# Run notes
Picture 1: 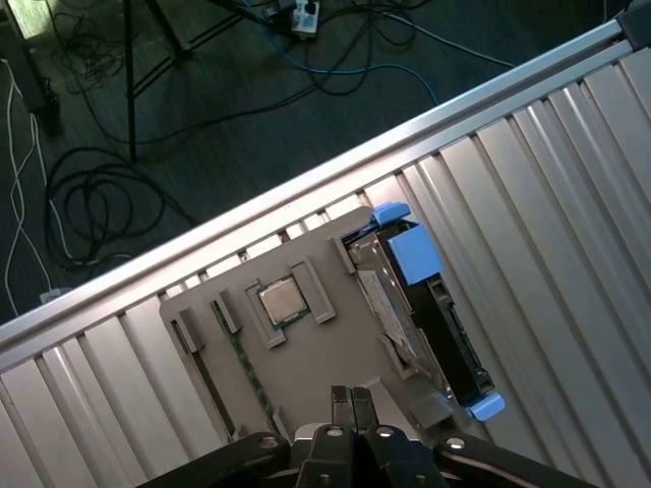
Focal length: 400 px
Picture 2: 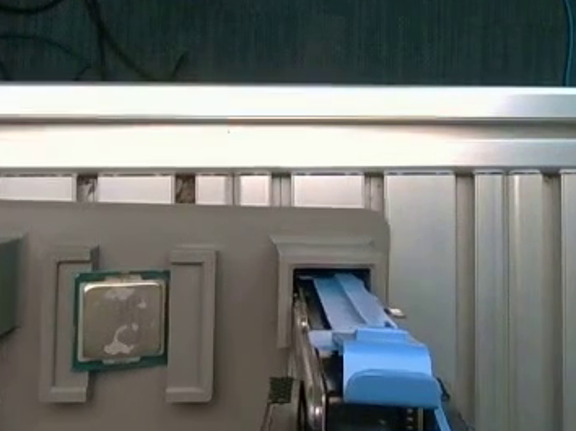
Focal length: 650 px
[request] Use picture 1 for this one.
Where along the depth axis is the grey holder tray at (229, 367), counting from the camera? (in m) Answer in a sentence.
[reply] That's 0.346 meters.
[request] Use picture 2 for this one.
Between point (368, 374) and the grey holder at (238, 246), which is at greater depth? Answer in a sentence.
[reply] That's the grey holder at (238, 246).
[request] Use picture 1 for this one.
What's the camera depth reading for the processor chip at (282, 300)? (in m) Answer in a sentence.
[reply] It's roughly 0.342 meters from the lens.
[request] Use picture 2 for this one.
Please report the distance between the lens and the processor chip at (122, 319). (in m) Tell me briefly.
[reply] About 0.259 meters.
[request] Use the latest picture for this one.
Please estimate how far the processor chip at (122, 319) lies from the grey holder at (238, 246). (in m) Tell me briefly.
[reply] Roughly 0.052 meters in a straight line.
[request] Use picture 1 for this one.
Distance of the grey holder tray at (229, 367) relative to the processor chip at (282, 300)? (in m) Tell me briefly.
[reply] Best guess: 0.074 meters.
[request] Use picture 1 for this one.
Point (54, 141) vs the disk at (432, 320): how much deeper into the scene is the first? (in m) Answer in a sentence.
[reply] Point (54, 141) sits 0.991 meters further back.
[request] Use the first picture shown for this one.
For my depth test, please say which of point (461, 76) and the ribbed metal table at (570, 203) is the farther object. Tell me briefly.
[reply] Point (461, 76), I'd say.
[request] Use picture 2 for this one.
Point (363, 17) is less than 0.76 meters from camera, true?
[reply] no
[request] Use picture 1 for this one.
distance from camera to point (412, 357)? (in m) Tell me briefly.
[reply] Roughly 0.261 meters.
